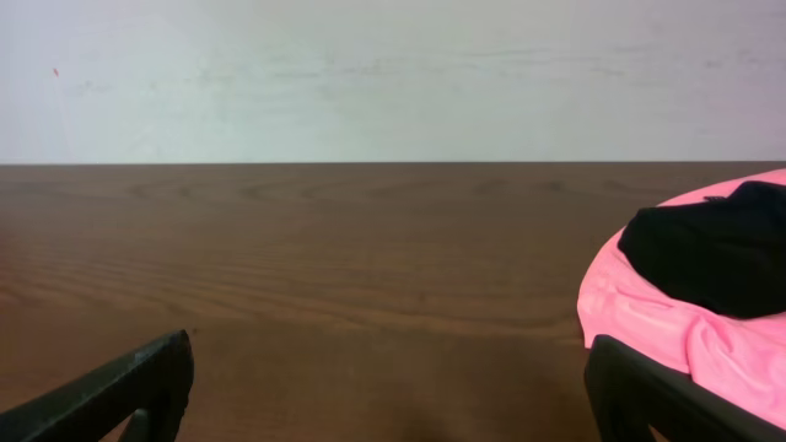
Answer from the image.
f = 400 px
The gap from the gripper tips to the pink cloth near [725, 349] is around 31.3 centimeters.
Ignoring sideways offset, the dark garment near [705, 247] is ahead of the fingertips along the gripper's pointing direction by 24.6 centimeters.
The left/right displacement of the dark garment near [705, 247] relative to the tool tip is 28.5 centimeters to the right.
